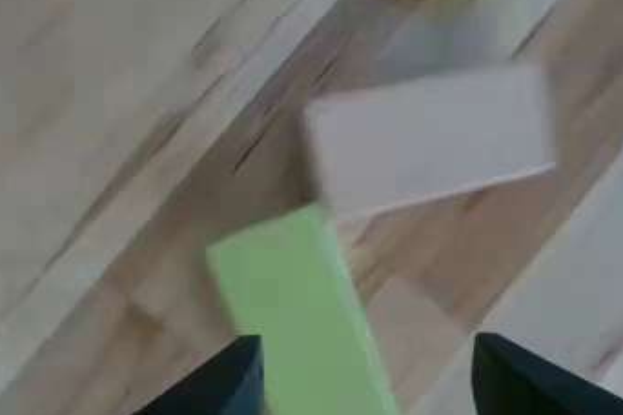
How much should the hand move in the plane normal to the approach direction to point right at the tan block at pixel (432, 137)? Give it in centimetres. 1.9 cm to the right, then 3.1 cm up
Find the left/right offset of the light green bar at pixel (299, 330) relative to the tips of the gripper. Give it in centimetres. 1.6 cm to the left
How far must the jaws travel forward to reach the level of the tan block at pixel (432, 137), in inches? about 2.4 in
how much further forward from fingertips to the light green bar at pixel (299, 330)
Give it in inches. about 1.7 in
